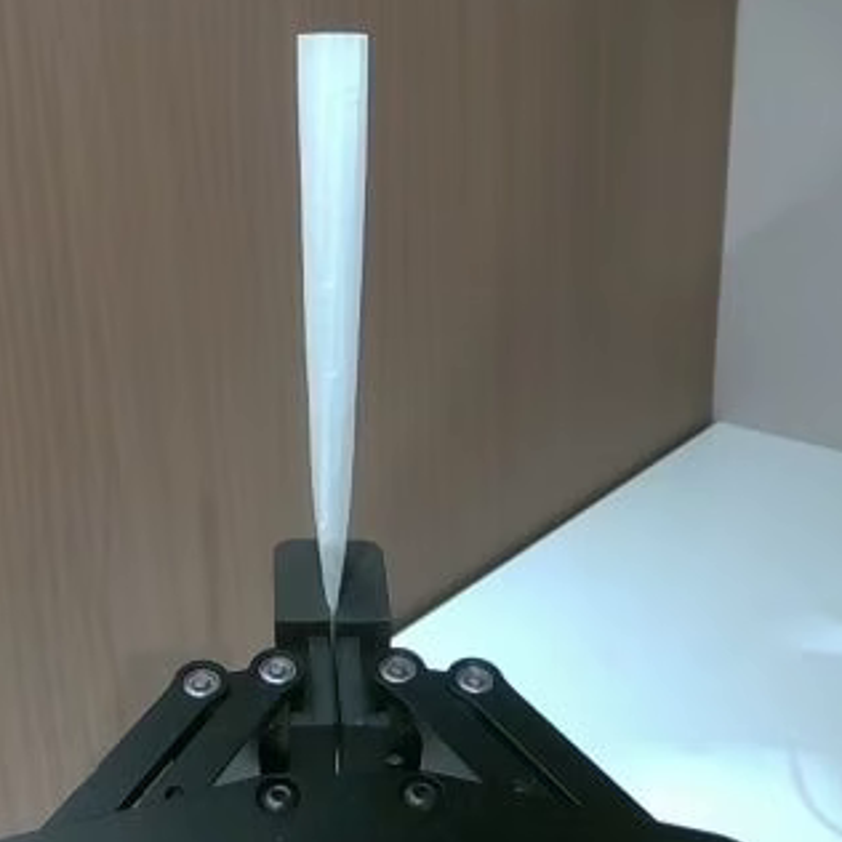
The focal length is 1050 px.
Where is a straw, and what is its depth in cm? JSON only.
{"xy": [334, 339], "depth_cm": 15.4}
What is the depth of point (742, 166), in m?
0.776
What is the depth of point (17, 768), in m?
0.427
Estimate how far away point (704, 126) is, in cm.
74.1
